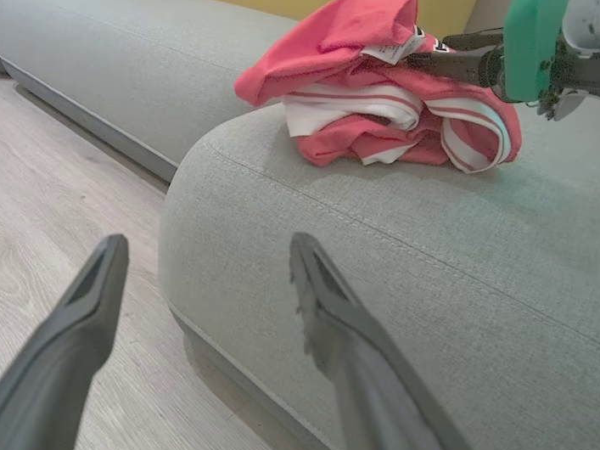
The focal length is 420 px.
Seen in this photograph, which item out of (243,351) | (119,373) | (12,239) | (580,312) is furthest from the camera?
(12,239)

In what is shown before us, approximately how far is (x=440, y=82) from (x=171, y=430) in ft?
1.63

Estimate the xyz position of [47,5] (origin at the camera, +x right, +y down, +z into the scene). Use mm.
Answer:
(-715, -629, 1030)

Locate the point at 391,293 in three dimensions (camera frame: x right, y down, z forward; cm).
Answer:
(7.0, 5.3, 35.0)

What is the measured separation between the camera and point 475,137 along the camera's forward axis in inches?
15.37

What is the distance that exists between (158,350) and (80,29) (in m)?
0.84

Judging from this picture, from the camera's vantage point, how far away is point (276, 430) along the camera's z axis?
1.835ft

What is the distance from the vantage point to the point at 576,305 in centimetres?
33.0

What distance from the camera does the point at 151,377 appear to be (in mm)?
570

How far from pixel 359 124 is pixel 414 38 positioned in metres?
0.08

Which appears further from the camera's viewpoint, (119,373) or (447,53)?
(119,373)

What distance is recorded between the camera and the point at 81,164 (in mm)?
985

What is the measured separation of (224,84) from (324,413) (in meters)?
0.55

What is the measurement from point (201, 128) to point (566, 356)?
63.4 centimetres

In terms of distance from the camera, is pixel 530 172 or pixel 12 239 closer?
pixel 530 172

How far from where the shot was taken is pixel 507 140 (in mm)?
376

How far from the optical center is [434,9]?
1063mm

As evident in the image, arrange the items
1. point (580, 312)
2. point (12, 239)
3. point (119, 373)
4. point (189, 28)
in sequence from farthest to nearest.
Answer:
point (189, 28)
point (12, 239)
point (119, 373)
point (580, 312)

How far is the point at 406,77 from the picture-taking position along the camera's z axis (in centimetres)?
37.0

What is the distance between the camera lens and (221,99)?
28.49 inches

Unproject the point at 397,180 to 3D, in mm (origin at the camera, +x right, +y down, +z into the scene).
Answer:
(86, -42, 400)

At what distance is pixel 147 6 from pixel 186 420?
0.96 m
